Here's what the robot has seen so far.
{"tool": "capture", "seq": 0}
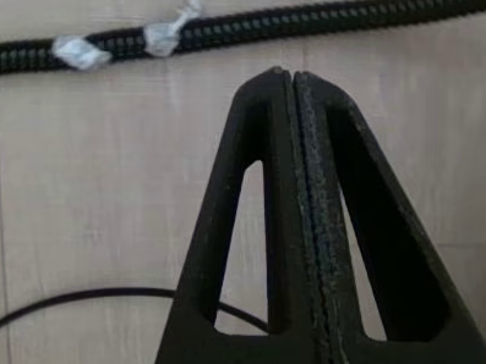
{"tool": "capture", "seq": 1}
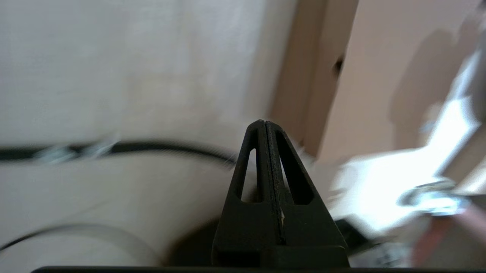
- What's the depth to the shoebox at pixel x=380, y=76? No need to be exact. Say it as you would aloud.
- forty centimetres
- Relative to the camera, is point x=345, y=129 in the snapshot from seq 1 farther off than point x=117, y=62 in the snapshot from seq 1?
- yep
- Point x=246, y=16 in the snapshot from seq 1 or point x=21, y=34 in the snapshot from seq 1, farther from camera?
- point x=246, y=16 in the snapshot from seq 1
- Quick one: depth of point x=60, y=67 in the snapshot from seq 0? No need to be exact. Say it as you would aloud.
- fifty-one centimetres
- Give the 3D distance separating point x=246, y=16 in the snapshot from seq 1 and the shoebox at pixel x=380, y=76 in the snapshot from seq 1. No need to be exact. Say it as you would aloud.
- twenty-four centimetres
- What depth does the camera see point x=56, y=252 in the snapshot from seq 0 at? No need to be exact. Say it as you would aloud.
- fifty-five centimetres
